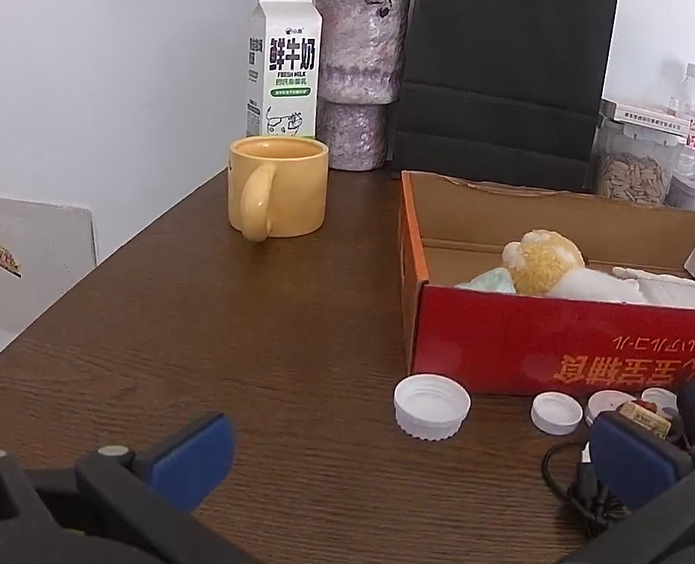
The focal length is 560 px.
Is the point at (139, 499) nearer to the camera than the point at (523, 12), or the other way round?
point at (139, 499)
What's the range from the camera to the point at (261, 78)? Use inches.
25.0
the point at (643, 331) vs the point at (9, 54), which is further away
point at (9, 54)
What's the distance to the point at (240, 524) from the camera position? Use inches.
9.1
